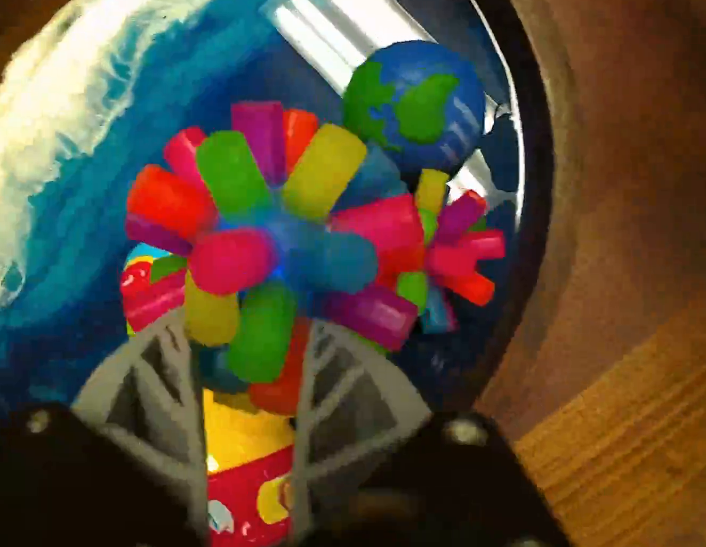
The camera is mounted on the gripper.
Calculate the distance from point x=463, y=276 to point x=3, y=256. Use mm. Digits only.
273
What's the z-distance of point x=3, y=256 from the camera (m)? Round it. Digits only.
0.29
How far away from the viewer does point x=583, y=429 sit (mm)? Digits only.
280
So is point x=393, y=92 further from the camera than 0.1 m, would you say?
Yes
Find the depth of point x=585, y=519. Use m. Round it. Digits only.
0.28
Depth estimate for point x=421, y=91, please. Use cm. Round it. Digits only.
21
